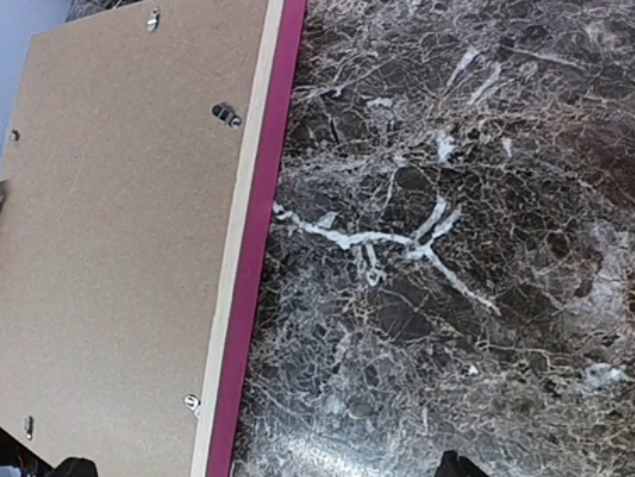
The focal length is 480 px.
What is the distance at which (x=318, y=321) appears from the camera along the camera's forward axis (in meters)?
0.249

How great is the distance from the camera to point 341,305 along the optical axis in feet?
0.790

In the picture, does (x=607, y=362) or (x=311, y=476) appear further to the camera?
(x=311, y=476)

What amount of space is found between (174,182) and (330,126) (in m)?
0.109

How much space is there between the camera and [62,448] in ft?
1.082

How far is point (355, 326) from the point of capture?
234 millimetres

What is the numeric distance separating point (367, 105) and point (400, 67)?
2.7 centimetres

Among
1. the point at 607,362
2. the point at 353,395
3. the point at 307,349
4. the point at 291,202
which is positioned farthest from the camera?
the point at 291,202

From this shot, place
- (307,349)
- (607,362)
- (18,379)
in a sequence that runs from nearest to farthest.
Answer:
(607,362), (307,349), (18,379)

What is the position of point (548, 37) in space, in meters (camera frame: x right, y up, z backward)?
(0.105, 0.088, -0.184)

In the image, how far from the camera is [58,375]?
1.113 feet

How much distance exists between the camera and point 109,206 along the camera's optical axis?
0.326 meters

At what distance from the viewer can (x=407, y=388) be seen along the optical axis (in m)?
0.210

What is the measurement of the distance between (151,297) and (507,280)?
8.49 inches

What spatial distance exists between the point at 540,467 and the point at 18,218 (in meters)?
0.449

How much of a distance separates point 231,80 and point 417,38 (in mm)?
119

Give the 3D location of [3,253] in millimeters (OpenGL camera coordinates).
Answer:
(-306, -15, -399)

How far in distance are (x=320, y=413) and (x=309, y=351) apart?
3.3 cm

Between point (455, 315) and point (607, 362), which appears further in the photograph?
point (455, 315)

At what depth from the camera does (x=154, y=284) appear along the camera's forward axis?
0.296m

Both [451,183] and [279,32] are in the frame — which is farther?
[279,32]

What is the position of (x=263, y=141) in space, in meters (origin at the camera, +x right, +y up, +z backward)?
(-0.031, 0.056, -0.273)

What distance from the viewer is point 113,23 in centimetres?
35.4
